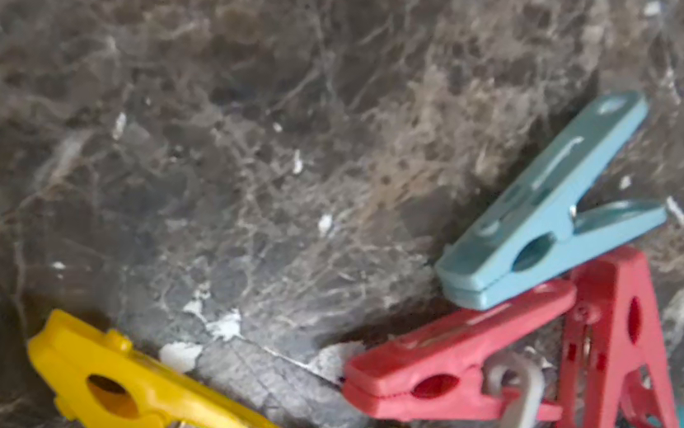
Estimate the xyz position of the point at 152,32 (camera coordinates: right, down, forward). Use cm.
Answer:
(-3.3, -3.0, 9.8)

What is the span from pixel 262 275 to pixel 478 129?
0.189 feet

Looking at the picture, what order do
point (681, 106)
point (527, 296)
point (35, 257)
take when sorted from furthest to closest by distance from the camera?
point (681, 106)
point (527, 296)
point (35, 257)

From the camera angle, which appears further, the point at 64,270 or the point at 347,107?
the point at 347,107

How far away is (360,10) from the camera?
12.1 centimetres

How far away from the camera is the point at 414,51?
129 millimetres

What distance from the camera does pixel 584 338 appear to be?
0.158 m

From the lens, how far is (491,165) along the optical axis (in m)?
0.143

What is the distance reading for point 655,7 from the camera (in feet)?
0.535

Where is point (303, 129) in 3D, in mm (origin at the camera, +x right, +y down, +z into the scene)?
(-9, -15, 116)

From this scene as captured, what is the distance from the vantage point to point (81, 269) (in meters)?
0.093

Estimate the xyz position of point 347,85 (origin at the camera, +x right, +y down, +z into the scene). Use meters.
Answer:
(-0.001, -0.023, 0.121)

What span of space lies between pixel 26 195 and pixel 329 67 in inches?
2.47

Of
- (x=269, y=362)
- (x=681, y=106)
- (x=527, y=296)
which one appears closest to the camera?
(x=269, y=362)

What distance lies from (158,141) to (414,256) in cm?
6.3

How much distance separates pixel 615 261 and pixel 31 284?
0.130 metres

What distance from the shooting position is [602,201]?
164 mm

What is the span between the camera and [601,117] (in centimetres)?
14.9

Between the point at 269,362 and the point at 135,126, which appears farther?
the point at 269,362

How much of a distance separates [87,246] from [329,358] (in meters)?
0.059

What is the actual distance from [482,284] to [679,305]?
0.273 feet

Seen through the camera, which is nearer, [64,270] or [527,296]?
[64,270]

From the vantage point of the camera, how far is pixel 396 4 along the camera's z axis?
0.410ft
